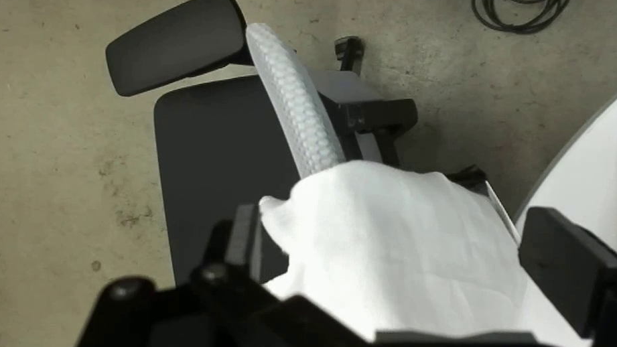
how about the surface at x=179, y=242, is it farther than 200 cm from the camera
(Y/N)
N.
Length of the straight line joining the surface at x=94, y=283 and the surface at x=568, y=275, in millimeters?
1573 mm.
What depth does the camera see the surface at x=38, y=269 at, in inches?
61.1 in.
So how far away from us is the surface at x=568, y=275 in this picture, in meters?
0.139 m.
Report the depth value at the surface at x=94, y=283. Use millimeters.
1496 mm.
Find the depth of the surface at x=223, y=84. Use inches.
34.7 in.
